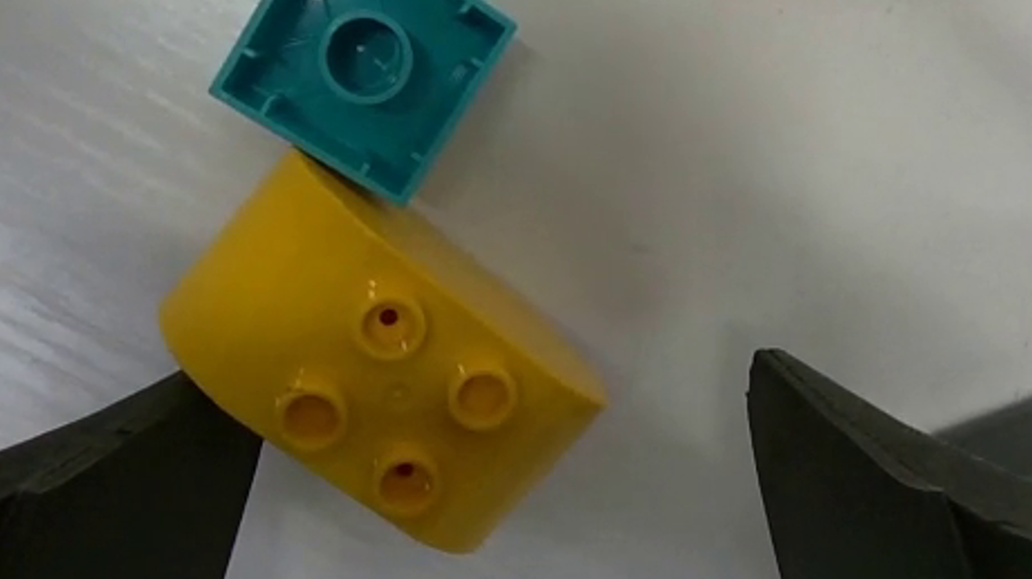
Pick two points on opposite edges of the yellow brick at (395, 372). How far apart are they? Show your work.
True size ≈ 5.7 cm
Edge pixels: (223, 232), (533, 484)
Size in pixels = √((533 - 223)² + (484 - 232)²) = 400 px
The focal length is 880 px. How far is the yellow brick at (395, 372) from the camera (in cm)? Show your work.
Distance from the camera = focal length · true size / size in pixels = 880 · 5.7 / 400 = 12.5 cm
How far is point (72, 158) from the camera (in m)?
0.14
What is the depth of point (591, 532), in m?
0.17
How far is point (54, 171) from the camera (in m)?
0.14
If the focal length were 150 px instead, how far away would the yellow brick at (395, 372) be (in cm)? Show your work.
Distance from the camera = focal length · true size / size in pixels = 150 · 5.7 / 400 = 2.1 cm
